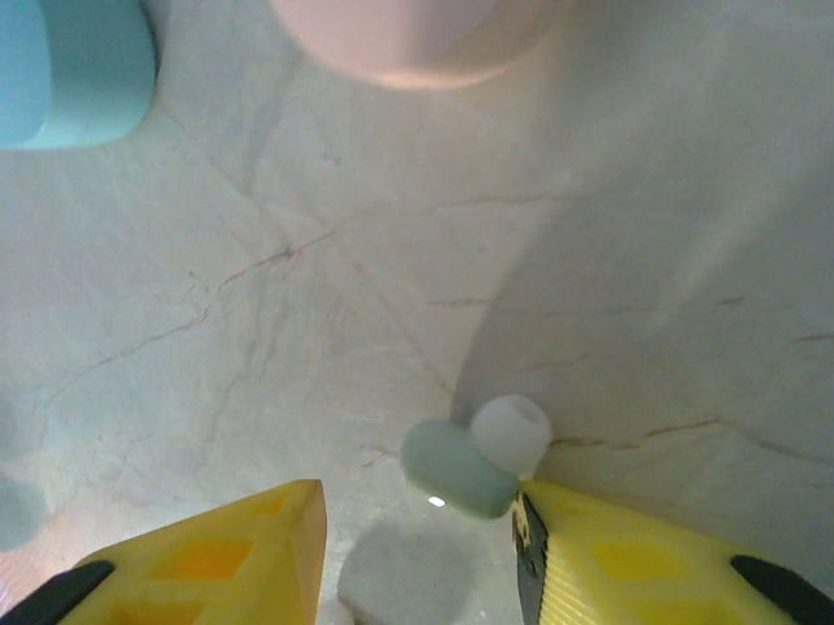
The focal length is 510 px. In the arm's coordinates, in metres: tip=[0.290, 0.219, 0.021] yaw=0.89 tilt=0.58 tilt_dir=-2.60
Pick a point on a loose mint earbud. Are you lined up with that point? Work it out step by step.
Loose mint earbud: pixel (456, 472)
Spot straight below the gripper: (427, 498)
Offset right in the picture ≈ 0.006 m
Offset up in the picture ≈ 0.007 m
Picture right, in the arm's axes = (cos(yaw), sin(yaw)) = (cos(0.89), sin(0.89)) = (0.629, 0.777)
Picture up, in the arm's axes = (-sin(yaw), cos(yaw)) = (-0.777, 0.629)
Move = offset right · picture right + offset up · picture up = 0.006 · (0.629, 0.777) + 0.007 · (-0.777, 0.629) = (-0.002, 0.009) m
Goal = tip + move = (0.290, 0.219) + (-0.002, 0.009) = (0.288, 0.228) m
Distance to move = √((-0.002)² + 0.009²) = 0.009 m
Lined up (within 0.02 m)? 0.009 < 0.02, so yes
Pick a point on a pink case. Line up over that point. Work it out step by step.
Pink case: pixel (404, 33)
Spot straight below the gripper: (427, 498)
Offset right in the picture ≈ 0.009 m, after correcting for the viewing angle (in raw pixels, the point is left of the landing spot)
Offset up in the picture ≈ 0.073 m
Picture right, in the arm's axes = (cos(yaw), sin(yaw)) = (cos(0.89), sin(0.89)) = (0.629, 0.777)
Picture up, in the arm's axes = (-sin(yaw), cos(yaw)) = (-0.777, 0.629)
Move = offset right · picture right + offset up · picture up = 0.009 · (0.629, 0.777) + 0.073 · (-0.777, 0.629) = (-0.051, 0.053) m
Goal = tip + move = (0.290, 0.219) + (-0.051, 0.053) = (0.239, 0.272) m
Distance to move = √((-0.051)² + 0.053²) = 0.074 m
Lined up before moving (within 0.02 m)? 0.074 ≥ 0.02, so no
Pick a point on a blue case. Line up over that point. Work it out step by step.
Blue case: pixel (72, 65)
Spot straight below the gripper: (427, 498)
Offset right in the picture ≈ -0.068 m
Offset up in the picture ≈ 0.079 m
Picture right, in the arm's axes = (cos(yaw), sin(yaw)) = (cos(0.89), sin(0.89)) = (0.629, 0.777)
Picture up, in the arm's axes = (-sin(yaw), cos(yaw)) = (-0.777, 0.629)
Move = offset right · picture right + offset up · picture up = -0.068 · (0.629, 0.777) + 0.079 · (-0.777, 0.629) = (-0.104, -0.003) m
Goal = tip + move = (0.290, 0.219) + (-0.104, -0.003) = (0.186, 0.216) m
Distance to move = √((-0.104)² + (-0.003)²) = 0.104 m
Lined up before moving (within 0.02 m)? 0.104 ≥ 0.02, so no
